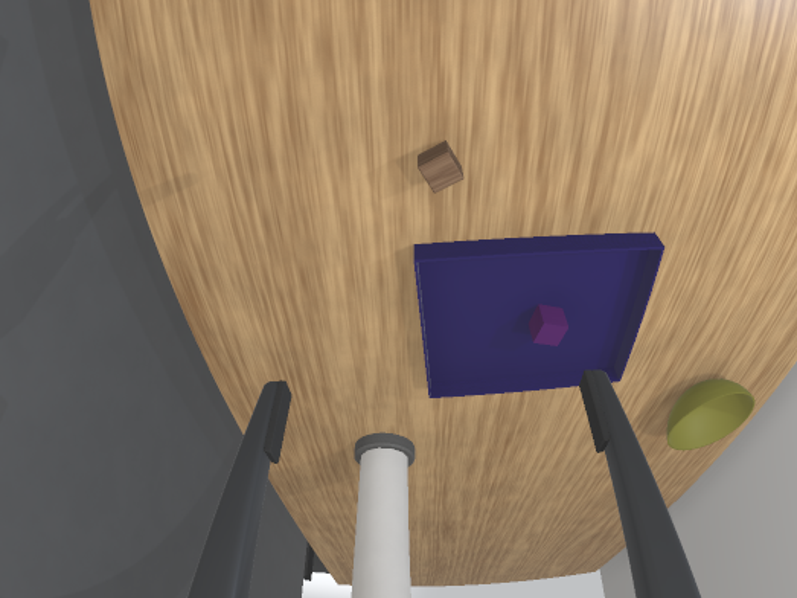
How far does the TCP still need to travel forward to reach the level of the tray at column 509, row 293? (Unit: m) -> about 0.257 m
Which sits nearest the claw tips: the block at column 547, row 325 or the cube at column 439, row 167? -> the cube
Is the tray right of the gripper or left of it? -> right
